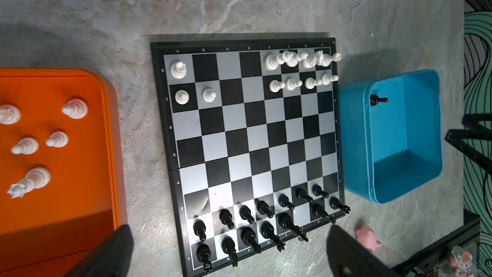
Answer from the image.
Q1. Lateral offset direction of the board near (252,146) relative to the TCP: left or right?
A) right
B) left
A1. A)

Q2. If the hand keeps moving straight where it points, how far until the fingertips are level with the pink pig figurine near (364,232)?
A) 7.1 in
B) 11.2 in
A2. A)

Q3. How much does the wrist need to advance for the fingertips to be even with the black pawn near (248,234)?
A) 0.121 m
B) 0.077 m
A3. A)

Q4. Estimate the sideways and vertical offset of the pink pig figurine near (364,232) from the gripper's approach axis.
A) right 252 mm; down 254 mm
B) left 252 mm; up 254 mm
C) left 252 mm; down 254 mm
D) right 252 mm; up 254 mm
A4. A)

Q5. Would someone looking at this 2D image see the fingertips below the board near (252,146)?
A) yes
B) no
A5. A)

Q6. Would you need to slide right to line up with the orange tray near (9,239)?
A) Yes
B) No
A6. B)

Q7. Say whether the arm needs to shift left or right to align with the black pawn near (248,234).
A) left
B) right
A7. B)

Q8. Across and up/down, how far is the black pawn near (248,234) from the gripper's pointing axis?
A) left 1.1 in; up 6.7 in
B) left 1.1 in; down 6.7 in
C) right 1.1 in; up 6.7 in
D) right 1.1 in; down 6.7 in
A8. D)

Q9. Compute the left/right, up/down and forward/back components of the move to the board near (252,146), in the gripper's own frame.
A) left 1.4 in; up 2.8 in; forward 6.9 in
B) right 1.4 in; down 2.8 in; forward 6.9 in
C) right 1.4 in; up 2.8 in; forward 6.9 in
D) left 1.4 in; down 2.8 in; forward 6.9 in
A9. B)

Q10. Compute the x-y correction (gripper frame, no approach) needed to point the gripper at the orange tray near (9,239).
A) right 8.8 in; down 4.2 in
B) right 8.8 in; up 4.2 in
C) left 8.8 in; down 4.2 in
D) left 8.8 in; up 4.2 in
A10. C)

